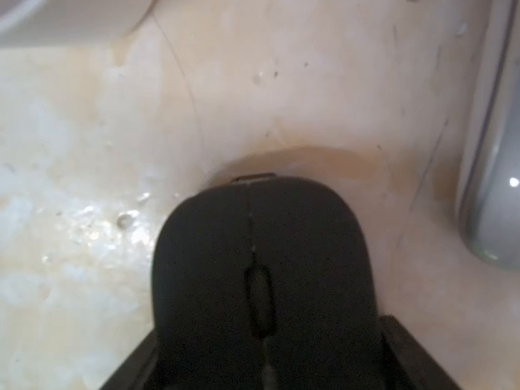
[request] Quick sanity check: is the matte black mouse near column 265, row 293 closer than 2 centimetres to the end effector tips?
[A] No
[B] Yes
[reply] [A]
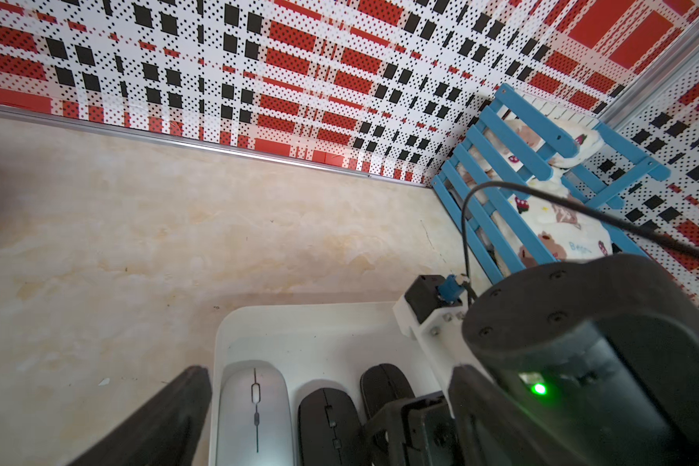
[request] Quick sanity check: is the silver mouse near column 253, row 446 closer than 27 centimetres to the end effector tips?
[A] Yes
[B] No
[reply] [A]
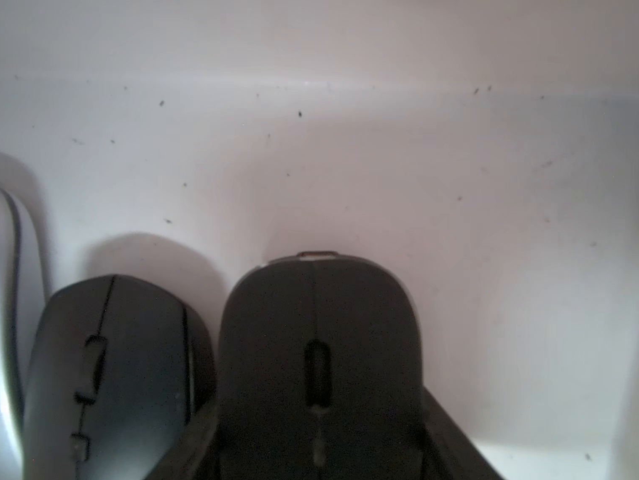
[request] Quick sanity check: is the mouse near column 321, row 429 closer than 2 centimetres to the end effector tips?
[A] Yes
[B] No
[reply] [B]
